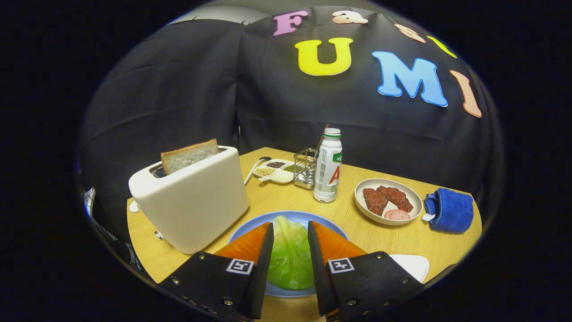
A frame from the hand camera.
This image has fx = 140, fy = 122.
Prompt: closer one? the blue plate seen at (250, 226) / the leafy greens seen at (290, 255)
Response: The leafy greens

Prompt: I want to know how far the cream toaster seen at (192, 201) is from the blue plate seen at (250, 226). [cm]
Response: 12.5 cm

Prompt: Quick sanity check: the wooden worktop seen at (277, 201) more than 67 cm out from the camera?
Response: No

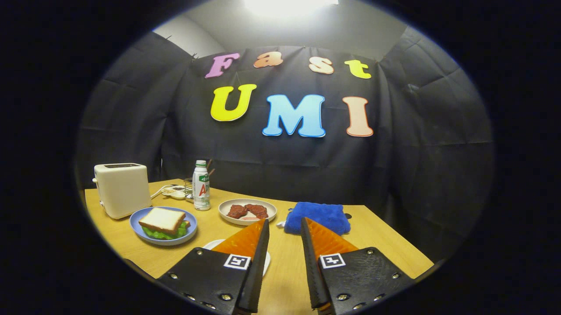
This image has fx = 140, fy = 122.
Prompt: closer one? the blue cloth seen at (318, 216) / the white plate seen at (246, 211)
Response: The blue cloth

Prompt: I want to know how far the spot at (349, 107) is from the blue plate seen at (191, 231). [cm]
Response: 98.2 cm

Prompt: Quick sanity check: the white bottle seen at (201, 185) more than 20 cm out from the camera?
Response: Yes

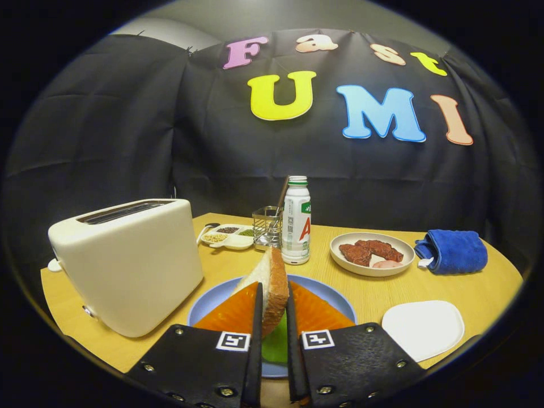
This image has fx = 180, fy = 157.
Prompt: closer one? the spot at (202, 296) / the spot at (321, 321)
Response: The spot at (321, 321)

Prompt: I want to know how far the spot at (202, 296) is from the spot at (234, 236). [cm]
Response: 28.5 cm

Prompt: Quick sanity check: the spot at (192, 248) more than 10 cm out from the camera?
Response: Yes

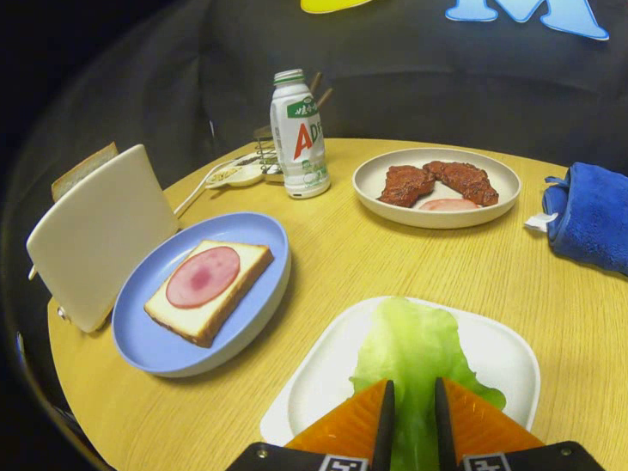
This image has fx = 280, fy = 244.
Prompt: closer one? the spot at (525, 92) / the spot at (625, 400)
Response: The spot at (625, 400)

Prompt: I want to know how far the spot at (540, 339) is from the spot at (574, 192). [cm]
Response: 17.9 cm

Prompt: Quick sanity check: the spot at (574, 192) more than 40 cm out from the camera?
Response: No

